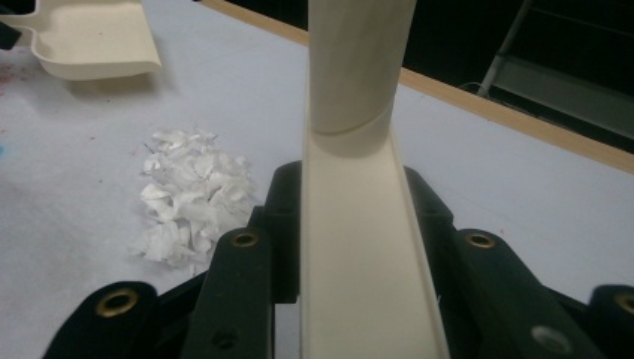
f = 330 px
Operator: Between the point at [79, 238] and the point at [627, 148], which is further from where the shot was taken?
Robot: point at [627, 148]
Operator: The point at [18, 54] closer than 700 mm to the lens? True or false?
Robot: True
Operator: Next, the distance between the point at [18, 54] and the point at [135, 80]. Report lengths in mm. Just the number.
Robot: 145
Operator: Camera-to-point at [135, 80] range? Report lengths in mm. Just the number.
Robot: 357
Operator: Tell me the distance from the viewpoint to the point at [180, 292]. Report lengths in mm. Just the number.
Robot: 69
